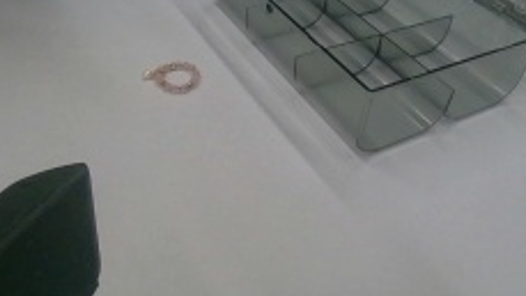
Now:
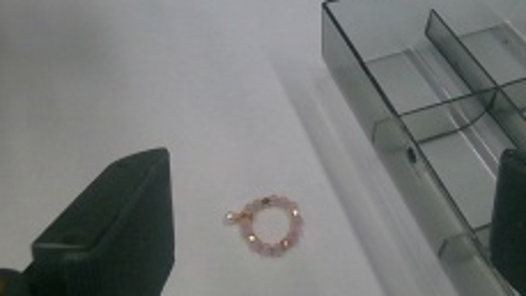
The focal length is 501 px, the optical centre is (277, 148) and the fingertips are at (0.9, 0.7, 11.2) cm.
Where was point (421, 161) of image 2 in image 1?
[276, 10]
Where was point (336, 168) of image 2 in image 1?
[222, 49]
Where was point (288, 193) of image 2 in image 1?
[188, 60]
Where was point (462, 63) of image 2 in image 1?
out of view
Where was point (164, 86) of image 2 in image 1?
[89, 10]
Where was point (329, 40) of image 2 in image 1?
out of view
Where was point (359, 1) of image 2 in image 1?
out of view
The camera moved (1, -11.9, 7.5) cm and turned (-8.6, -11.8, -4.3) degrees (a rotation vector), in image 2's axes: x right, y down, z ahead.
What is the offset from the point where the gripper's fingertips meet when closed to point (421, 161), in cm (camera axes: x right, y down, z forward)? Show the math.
Same point in image 1: (276, 10)
Lens distortion: small
Corrected for the turn = (276, 10) rotated by (8.6, 11.8, 4.3) degrees = (398, -75)
Shift in y = -75 − 161 = -236 px
Pixels from centre = -75 − 148 = -223 px
Depth = (focal length × move down − pixels from centre × move ahead) ÷ shift = (501 × (-11.9) − (-223) × 7.5) ÷ (-236) = (-5961.9 − (-1672.5)) ÷ (-236) = -4289.4 ÷ (-236) = 18.2 cm
Right of the camera = (x − centre x) × depth ÷ focal length = (421 − 277) × 18.2 ÷ 501 = 5.2 cm
Down from the camera = (y − centre y) × depth ÷ focal length = (161 − 148) × 18.2 ÷ 501 = 0.5 cm
Offset = (right, down, depth) − fingertips = (5.2, 0.5, 18.2) − (0.9, 0.7, 11.2) = (4.3, -0.2, 7.0) cm
Between the fingers? no
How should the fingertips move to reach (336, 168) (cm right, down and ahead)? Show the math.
Same point in image 1: (222, 49)
Lens distortion: small
Corrected for the turn = (222, 49) rotated by (8.6, 11.8, 4.3) degrees = (336, -32)
Shift in y = -32 − 168 = -200 px
Pixels from centre = -32 − 148 = -180 px
Depth = (focal length × move down − pixels from centre × move ahead) ÷ shift = (501 × (-11.9) − (-180) × 7.5) ÷ (-200) = (-5961.9 − (-1350)) ÷ (-200) = -4611.9 ÷ (-200) = 23.1 cm
Right of the camera = (x − centre x) × depth ÷ focal length = (336 − 277) × 23.1 ÷ 501 = 2.7 cm
Down from the camera = (y − centre y) × depth ÷ focal length = (168 − 148) × 23.1 ÷ 501 = 0.9 cm
Offset = (right, down, depth) − fingertips = (2.7, 0.9, 23.1) − (0.9, 0.7, 11.2) = (1.8, 0.2, 11.9) cm
Between the fingers? no
